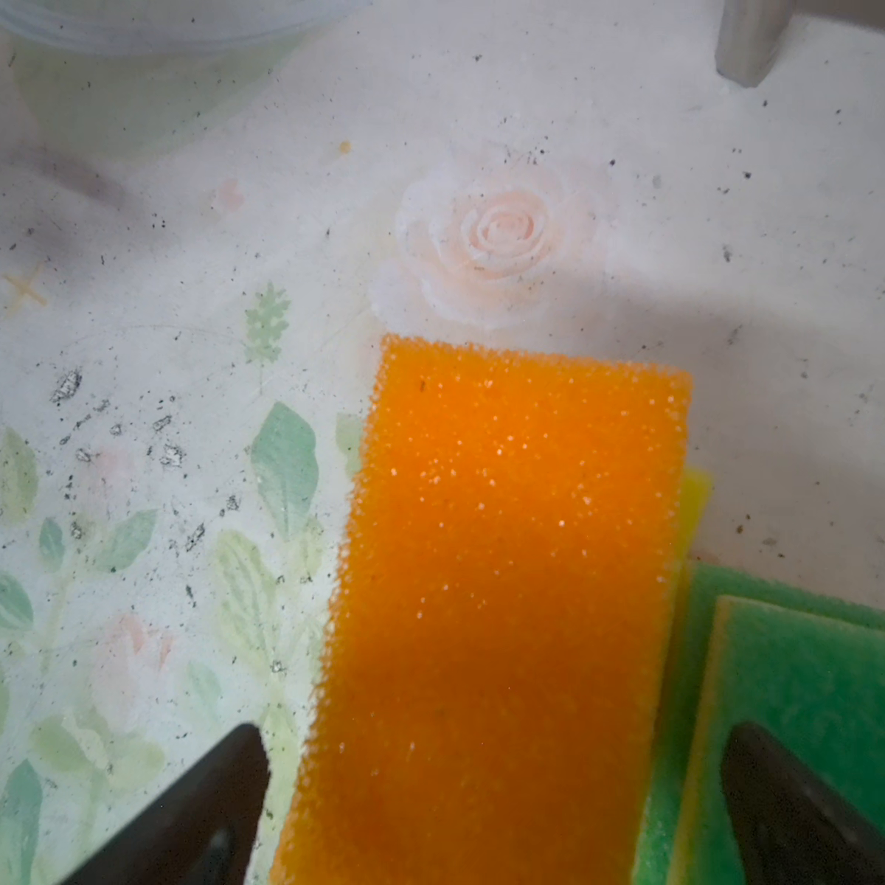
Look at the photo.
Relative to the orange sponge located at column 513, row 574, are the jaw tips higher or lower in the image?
lower
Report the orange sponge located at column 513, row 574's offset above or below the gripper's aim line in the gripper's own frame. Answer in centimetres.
2.2 up
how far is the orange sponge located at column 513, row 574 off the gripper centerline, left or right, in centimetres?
0.3 right
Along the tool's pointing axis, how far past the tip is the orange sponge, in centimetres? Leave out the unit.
2.0
